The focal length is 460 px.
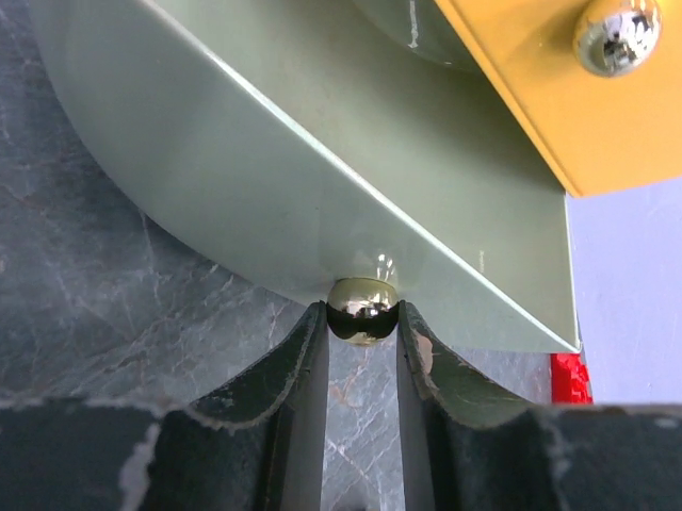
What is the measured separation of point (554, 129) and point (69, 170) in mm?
169

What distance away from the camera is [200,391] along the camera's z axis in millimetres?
161

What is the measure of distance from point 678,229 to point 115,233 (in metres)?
0.599

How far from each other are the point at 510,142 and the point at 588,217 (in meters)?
0.411

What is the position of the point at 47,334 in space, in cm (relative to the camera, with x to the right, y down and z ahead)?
(-8.0, 2.2, 13.0)

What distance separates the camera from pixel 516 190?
232 mm

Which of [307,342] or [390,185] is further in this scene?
[390,185]

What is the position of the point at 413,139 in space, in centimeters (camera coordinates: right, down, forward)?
(3.9, -6.1, 24.0)

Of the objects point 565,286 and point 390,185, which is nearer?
point 565,286

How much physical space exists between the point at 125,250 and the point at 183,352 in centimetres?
3.9

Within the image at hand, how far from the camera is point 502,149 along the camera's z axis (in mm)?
241

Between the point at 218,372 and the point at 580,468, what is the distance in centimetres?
15.2

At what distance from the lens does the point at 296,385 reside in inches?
3.27

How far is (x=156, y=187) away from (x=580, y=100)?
143 mm

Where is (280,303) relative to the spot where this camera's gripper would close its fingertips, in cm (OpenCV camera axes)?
(-3.2, 0.1, 4.5)

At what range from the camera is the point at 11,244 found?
0.127 m

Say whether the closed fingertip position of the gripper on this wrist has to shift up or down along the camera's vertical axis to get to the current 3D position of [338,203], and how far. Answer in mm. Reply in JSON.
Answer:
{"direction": "up", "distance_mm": 30}

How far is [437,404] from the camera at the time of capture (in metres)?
0.069

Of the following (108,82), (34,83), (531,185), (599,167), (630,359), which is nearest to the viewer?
(108,82)

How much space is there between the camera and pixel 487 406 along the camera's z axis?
7.1cm

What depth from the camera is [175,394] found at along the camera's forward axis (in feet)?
0.504

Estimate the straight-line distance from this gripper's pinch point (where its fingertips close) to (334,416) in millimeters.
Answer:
79

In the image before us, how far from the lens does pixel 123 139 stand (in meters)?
0.102

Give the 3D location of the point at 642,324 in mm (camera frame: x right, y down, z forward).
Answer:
(373, 85, 545)

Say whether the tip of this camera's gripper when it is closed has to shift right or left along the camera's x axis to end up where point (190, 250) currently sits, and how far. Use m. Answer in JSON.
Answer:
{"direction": "left", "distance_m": 0.060}

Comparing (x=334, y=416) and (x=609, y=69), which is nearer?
(x=609, y=69)

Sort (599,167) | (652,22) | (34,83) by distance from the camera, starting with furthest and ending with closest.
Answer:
(599,167), (34,83), (652,22)
